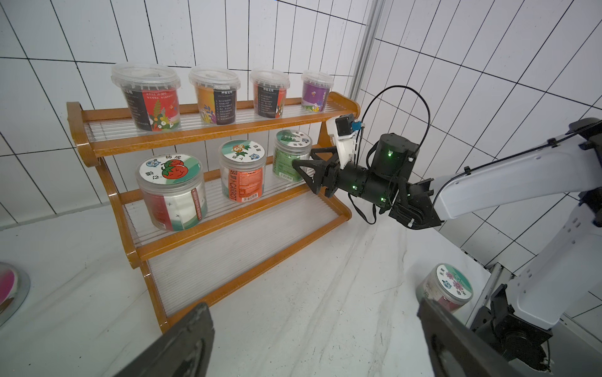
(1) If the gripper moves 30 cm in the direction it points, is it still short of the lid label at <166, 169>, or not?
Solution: nope
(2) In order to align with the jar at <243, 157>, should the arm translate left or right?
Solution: The jar at <243, 157>? left.
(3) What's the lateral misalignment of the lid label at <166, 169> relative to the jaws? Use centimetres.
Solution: About 21 cm left.
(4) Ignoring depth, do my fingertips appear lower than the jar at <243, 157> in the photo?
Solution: Yep.
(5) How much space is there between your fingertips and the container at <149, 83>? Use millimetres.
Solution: The gap is 292 mm.
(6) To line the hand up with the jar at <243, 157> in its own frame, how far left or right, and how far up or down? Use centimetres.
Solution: Move the gripper 12 cm left and 3 cm down.
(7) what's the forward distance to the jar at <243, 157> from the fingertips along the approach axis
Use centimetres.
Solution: 28 cm ahead.
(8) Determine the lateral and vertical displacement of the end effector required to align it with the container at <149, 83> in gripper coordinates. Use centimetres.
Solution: You'd move 19 cm left and 8 cm up.
